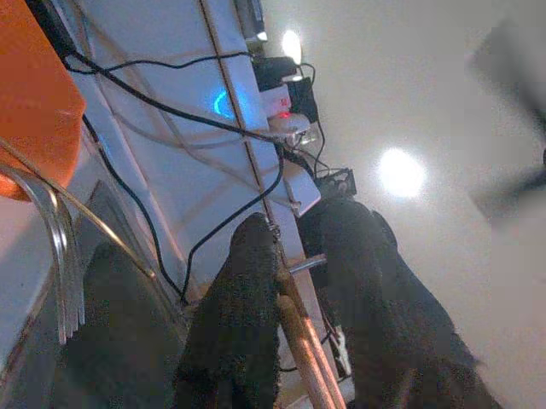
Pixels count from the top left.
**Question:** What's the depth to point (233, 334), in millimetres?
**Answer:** I'd estimate 63 millimetres.

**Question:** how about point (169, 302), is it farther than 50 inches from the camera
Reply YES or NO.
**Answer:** NO.

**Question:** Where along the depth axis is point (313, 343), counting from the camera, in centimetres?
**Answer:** It's 8 centimetres away.

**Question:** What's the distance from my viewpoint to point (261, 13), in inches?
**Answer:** It's about 17 inches away.

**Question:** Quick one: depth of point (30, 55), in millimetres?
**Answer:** Close to 182 millimetres.

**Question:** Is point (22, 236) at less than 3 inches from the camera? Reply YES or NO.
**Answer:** NO.

